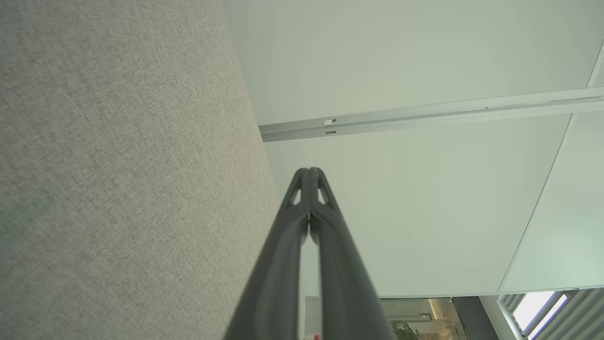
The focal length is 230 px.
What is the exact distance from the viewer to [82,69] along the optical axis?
129 mm

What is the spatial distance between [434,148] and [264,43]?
60.4 centimetres

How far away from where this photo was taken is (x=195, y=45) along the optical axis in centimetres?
24.2

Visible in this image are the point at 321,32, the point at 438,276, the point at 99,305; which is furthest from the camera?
the point at 438,276

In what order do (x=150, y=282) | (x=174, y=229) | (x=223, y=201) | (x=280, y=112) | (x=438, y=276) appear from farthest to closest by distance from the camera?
(x=438, y=276) > (x=280, y=112) > (x=223, y=201) > (x=174, y=229) > (x=150, y=282)

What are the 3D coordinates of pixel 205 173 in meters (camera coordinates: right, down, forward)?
(-0.101, 0.014, 0.239)

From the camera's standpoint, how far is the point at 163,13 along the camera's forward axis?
7.76 inches

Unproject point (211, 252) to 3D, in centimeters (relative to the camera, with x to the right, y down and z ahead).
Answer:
(-9.4, 9.6, 23.5)

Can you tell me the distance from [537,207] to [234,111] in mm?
1078

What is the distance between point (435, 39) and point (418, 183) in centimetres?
44.6

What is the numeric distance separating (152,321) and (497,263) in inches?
49.73

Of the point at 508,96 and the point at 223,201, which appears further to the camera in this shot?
the point at 508,96

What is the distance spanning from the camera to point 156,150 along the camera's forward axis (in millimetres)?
179

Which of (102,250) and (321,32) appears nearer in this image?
(102,250)

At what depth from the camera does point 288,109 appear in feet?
2.385

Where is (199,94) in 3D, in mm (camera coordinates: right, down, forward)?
(-109, -69, 241)

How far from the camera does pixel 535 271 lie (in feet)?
3.090

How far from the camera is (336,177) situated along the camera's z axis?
0.828 meters

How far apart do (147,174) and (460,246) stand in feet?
3.639

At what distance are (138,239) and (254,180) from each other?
21.6 centimetres

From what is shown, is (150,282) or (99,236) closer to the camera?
(99,236)

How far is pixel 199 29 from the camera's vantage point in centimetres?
25.3

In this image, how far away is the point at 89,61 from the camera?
0.436ft
